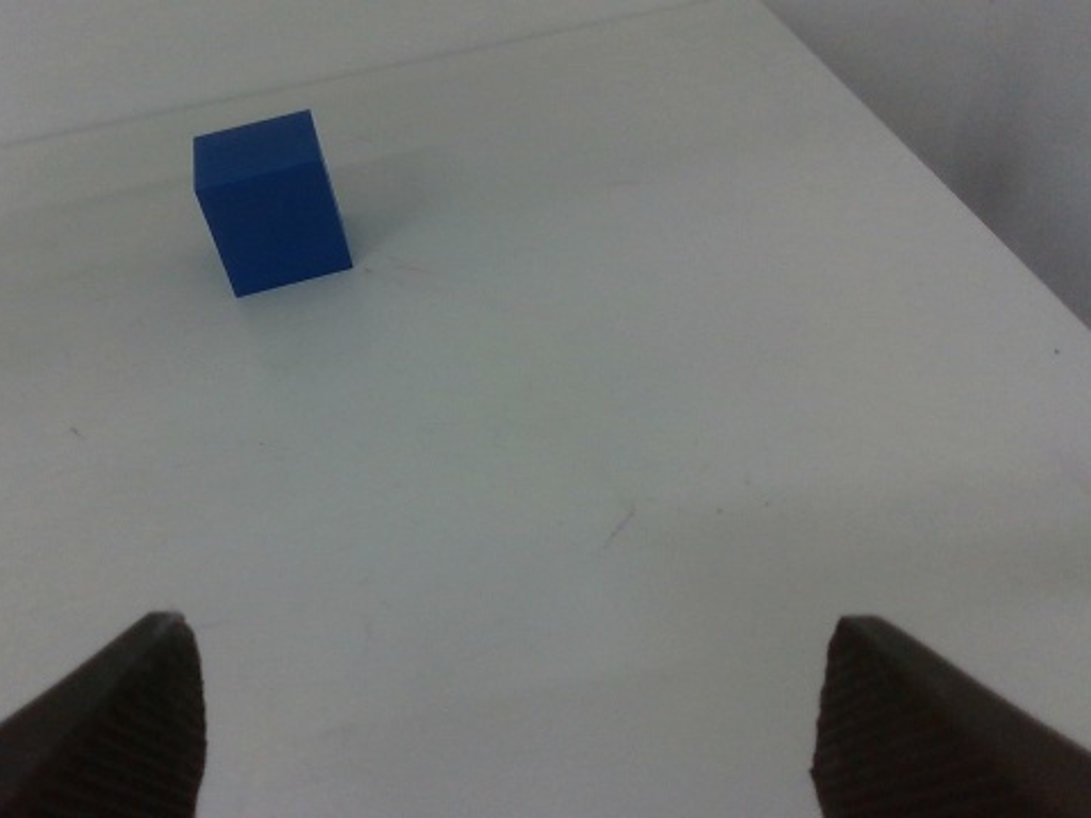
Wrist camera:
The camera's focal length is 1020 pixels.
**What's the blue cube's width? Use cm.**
~5.1 centimetres

